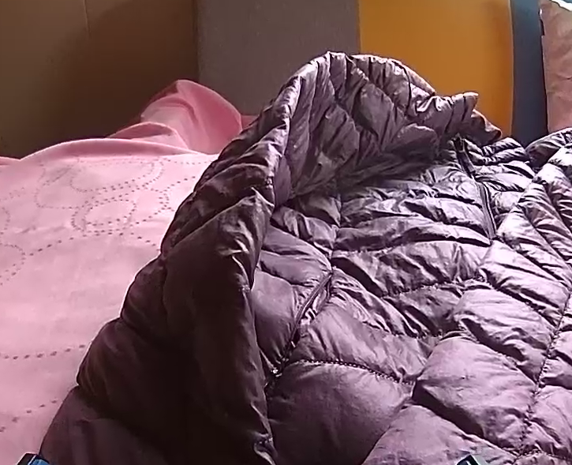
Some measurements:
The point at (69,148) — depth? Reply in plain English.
25.2 inches, roughly.
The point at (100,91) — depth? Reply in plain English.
57.6 inches, roughly.
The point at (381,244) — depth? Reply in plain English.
14.7 inches, roughly.
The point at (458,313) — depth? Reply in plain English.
9.4 inches, roughly.
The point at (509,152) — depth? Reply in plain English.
23.5 inches, roughly.
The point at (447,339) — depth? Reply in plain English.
8.5 inches, roughly.
